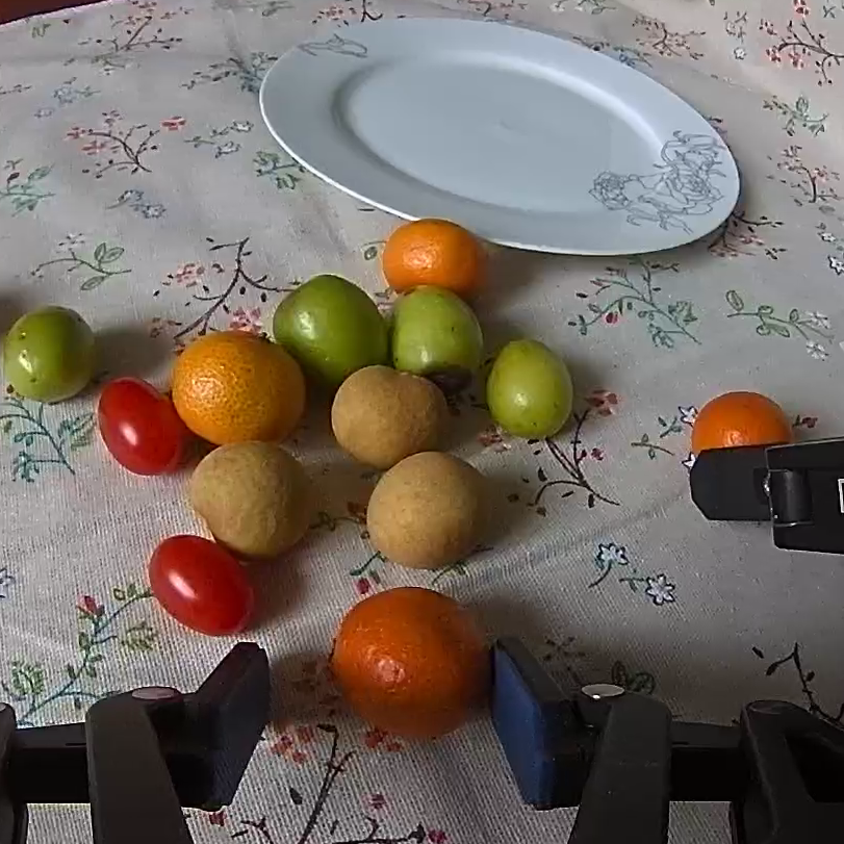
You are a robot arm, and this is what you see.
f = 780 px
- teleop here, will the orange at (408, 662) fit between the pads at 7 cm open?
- Yes
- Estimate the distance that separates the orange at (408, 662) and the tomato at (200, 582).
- Around 5.4 cm
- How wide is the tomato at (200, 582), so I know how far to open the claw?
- Around 2.7 cm
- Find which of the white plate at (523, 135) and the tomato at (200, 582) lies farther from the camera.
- The white plate
